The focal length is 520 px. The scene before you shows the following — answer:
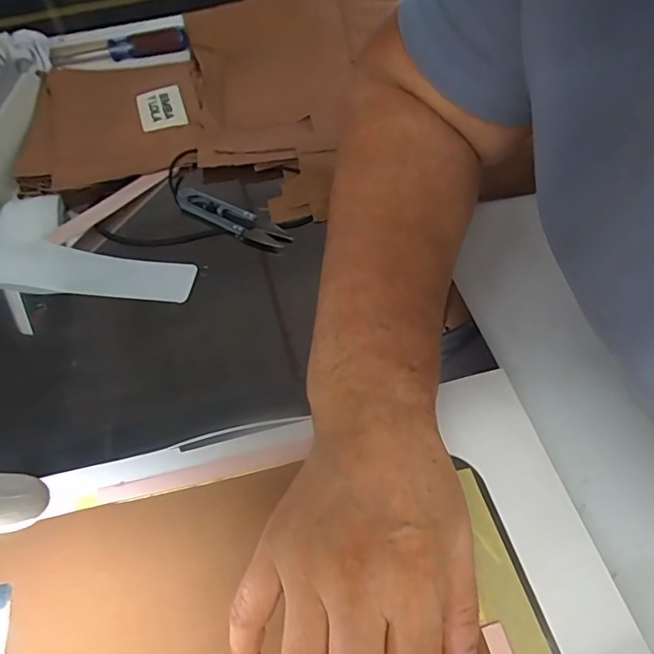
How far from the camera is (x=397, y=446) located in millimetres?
238

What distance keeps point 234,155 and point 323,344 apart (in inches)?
9.78

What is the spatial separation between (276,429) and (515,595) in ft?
0.502

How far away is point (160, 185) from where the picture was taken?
1.456ft

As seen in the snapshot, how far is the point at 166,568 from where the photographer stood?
26.7 centimetres

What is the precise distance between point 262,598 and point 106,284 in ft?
0.843

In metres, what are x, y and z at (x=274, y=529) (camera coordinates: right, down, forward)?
(-0.024, 0.091, 0.233)

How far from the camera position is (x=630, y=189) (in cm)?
20.0

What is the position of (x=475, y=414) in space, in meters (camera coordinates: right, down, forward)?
(0.089, 0.052, 0.309)

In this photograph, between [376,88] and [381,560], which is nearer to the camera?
[381,560]

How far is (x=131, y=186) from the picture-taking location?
437mm

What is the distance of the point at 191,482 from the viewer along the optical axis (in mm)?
295

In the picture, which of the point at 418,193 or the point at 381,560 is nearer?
the point at 381,560

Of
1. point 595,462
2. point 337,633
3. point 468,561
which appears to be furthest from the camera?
point 595,462

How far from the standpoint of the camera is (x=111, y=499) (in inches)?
11.47

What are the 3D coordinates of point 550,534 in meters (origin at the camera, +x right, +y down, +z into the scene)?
(0.119, 0.110, 0.275)

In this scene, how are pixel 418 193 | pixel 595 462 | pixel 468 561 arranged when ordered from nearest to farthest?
pixel 468 561, pixel 418 193, pixel 595 462

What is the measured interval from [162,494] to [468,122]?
0.894 ft

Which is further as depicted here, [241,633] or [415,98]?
[415,98]

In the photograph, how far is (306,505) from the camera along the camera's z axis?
0.759ft

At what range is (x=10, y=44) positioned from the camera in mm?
529

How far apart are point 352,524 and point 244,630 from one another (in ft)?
0.203

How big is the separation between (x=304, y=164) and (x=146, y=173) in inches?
5.38
